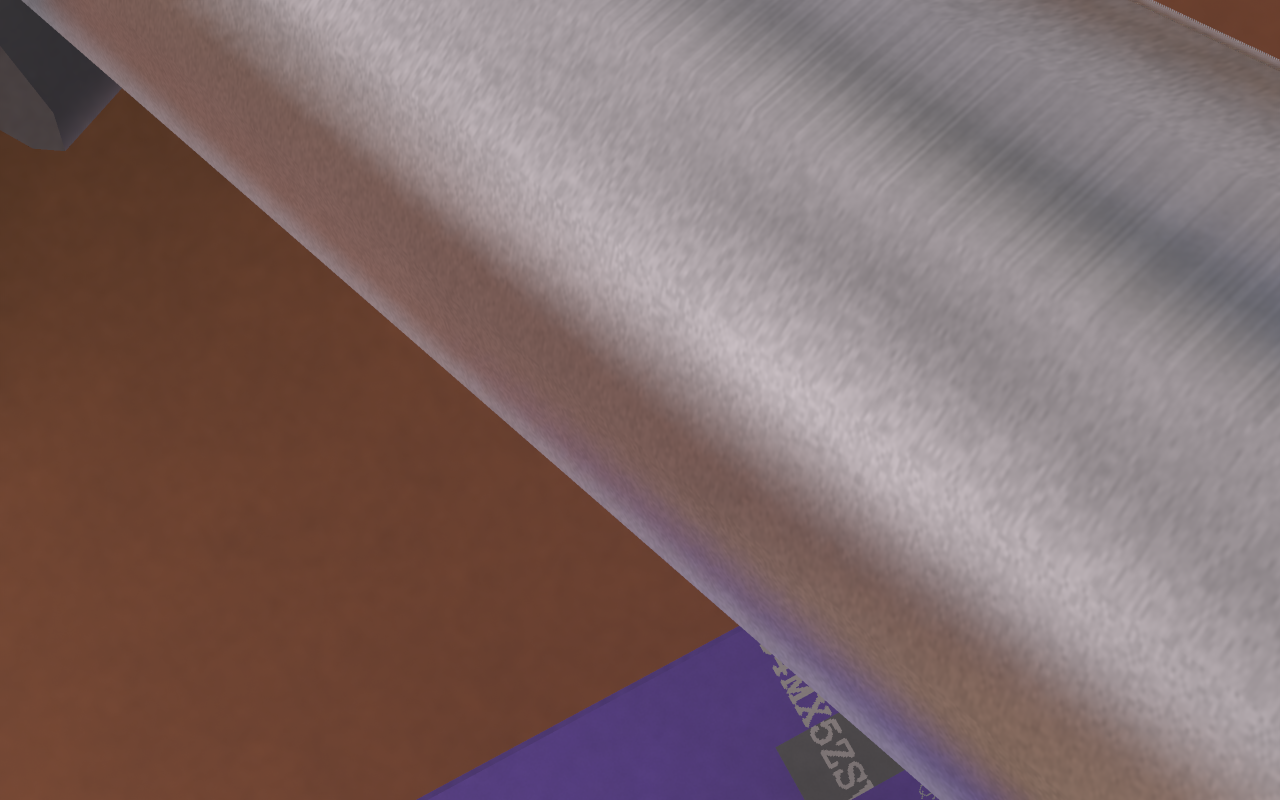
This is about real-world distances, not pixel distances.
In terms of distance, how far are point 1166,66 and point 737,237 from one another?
0.044 meters

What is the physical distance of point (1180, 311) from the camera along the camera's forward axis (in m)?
0.169

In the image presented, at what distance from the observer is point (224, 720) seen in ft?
4.726

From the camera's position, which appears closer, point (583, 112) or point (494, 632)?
point (583, 112)

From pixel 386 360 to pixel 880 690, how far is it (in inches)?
53.11

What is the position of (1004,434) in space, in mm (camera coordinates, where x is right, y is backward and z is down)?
(32, -174, 3)

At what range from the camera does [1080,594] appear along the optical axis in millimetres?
167

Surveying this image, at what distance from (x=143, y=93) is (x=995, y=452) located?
171 millimetres

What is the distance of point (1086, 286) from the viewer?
17.3cm

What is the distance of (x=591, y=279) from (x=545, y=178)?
0.042 feet

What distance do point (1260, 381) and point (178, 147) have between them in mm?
1485

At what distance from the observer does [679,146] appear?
20.5cm

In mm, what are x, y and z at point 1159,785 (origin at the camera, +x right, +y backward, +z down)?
(42, -164, 32)

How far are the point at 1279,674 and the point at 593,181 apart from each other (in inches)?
3.54

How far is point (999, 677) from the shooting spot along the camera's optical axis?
17.5cm

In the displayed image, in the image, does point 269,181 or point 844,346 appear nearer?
point 844,346

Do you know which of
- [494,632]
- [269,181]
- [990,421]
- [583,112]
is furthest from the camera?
[494,632]

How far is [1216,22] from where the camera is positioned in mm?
1612

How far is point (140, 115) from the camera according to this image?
1583 millimetres

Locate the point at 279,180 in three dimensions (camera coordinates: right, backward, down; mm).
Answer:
(-48, -265, -29)

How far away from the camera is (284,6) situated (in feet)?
0.822

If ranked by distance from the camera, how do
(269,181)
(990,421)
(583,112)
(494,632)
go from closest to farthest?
1. (990,421)
2. (583,112)
3. (269,181)
4. (494,632)
